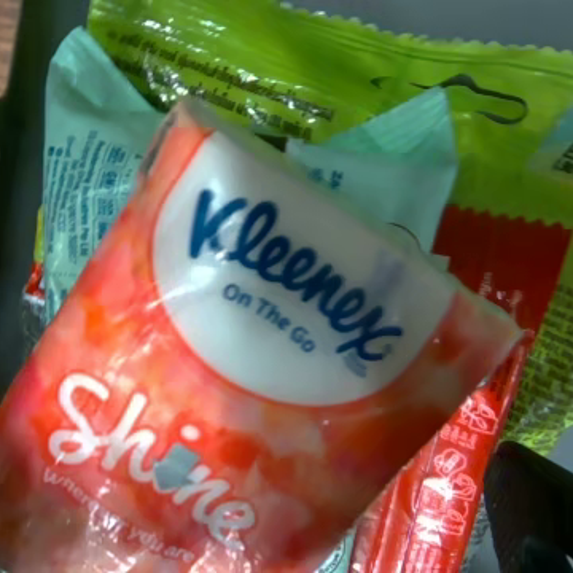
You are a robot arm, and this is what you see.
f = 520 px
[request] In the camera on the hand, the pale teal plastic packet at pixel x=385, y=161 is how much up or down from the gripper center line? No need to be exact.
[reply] Just 5 cm up.
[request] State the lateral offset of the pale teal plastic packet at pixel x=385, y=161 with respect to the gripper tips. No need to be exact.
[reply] Approximately 3 cm to the right.
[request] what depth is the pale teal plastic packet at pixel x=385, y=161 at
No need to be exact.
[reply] About 9 cm from the camera.
